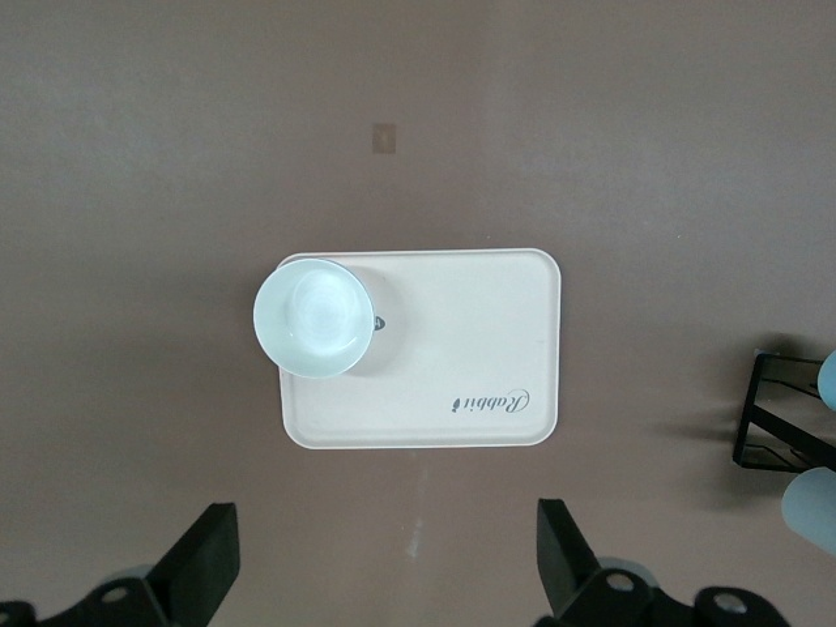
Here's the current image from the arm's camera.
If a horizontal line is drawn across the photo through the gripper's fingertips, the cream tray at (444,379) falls above it.
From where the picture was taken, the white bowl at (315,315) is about 53.6 cm away.
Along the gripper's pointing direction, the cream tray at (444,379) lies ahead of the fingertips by 39.9 cm.
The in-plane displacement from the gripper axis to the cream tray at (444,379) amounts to 3.5 cm to the right and 4.0 cm down.
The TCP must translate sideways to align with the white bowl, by 10.3 cm to the left.
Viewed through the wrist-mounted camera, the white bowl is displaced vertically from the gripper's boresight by 3.3 cm up.
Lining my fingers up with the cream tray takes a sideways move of 3.5 cm to the right.
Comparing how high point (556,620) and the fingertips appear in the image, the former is lower.
